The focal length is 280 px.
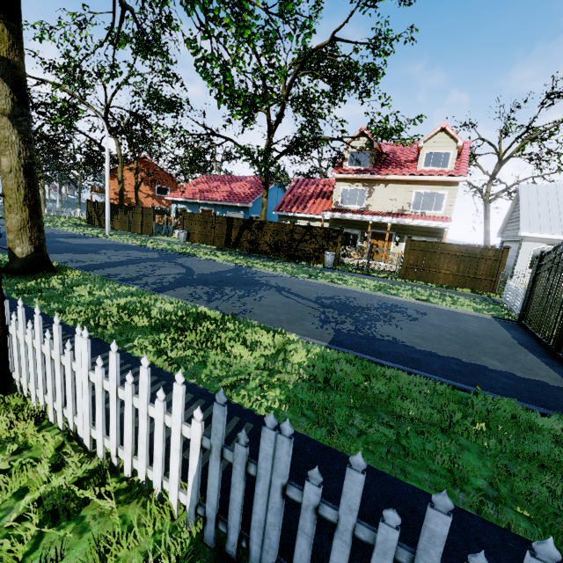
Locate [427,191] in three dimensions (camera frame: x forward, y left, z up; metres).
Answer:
(18.41, -9.52, 5.90)

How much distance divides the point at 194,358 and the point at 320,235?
14.5 metres

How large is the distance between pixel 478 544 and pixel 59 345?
404 cm

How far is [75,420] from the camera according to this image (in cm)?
277

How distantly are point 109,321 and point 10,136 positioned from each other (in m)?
6.99

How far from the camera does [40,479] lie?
90.7 inches

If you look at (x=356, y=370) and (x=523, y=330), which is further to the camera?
(x=523, y=330)

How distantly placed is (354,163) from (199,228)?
42.1 ft

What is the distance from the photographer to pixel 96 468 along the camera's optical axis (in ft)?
8.29

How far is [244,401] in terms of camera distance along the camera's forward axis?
3.67m

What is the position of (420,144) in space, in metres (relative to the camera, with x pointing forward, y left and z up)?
(18.02, -8.92, 8.75)

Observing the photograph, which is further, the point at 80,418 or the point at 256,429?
the point at 256,429

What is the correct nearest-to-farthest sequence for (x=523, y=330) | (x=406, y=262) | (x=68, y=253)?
1. (x=523, y=330)
2. (x=68, y=253)
3. (x=406, y=262)

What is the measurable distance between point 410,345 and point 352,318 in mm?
1931

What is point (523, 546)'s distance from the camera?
2281 mm

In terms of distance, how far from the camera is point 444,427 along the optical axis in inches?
141

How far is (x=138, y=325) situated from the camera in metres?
5.77

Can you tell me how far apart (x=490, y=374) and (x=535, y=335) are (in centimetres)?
429

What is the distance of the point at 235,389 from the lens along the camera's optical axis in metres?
3.98

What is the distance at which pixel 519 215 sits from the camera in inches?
730

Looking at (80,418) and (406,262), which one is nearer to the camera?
(80,418)

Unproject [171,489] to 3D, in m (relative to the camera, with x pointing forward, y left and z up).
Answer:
(2.16, 0.85, -1.60)

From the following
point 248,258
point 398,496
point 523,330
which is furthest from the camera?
point 248,258
